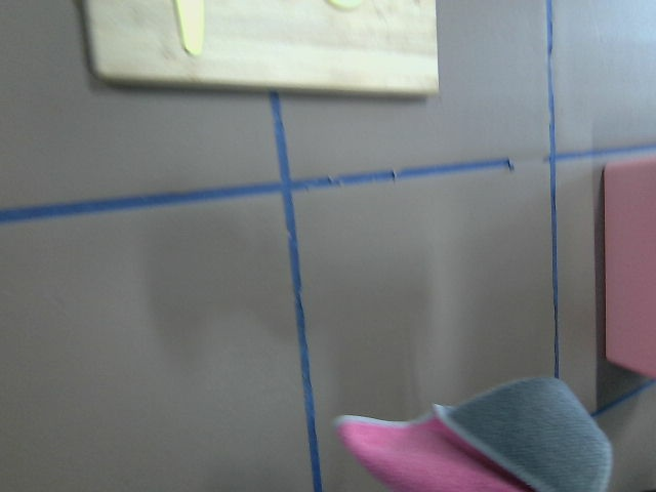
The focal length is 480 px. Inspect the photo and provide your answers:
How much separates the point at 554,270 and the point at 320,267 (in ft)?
1.219

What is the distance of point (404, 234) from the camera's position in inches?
20.65

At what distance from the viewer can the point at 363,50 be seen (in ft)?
1.507

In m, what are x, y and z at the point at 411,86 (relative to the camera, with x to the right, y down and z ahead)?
(0.086, -0.168, 0.493)

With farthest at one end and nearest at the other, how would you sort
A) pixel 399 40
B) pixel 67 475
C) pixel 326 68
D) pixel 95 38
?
1. pixel 399 40
2. pixel 326 68
3. pixel 67 475
4. pixel 95 38

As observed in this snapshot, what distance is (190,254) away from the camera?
40.9 centimetres

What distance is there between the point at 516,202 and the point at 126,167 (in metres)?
0.463

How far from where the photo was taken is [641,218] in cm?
65.7

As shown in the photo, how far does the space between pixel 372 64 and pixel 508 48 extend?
8.67 inches

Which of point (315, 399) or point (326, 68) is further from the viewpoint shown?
point (315, 399)

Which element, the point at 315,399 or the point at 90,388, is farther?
the point at 315,399

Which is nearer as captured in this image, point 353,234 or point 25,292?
point 25,292

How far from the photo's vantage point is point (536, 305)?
649 millimetres

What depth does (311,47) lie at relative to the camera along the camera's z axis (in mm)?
432

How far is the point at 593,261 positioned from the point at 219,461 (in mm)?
590

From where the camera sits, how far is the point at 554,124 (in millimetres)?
636

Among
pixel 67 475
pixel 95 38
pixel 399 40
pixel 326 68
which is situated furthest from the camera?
pixel 399 40

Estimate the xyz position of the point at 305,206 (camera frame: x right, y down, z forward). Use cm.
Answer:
(-2.2, -4.1, 46.1)

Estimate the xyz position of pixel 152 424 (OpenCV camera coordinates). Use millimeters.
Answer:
(-150, 150, 406)

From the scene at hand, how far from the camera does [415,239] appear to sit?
0.534 meters

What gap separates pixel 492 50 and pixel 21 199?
1.688ft

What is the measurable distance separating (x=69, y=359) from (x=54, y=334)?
23 millimetres

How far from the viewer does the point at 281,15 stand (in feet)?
1.360
